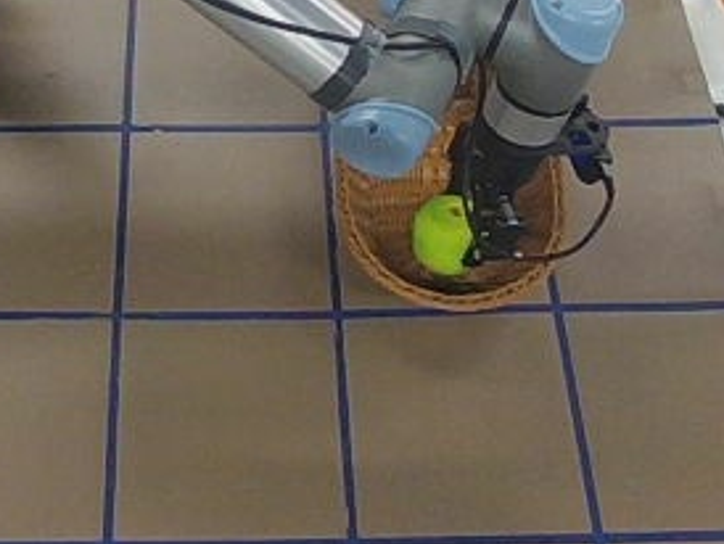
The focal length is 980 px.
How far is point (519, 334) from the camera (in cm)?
105.2
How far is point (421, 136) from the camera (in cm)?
77.0
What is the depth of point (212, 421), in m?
1.007
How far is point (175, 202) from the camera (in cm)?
113.2
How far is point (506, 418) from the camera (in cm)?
100.5
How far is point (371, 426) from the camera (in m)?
1.004
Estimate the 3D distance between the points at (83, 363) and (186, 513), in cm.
19.1
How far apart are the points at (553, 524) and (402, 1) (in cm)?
53.1
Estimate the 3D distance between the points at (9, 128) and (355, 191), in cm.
42.9
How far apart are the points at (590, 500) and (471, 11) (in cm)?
50.6
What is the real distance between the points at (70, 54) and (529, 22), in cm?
61.9
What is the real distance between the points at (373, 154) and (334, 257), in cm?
33.3
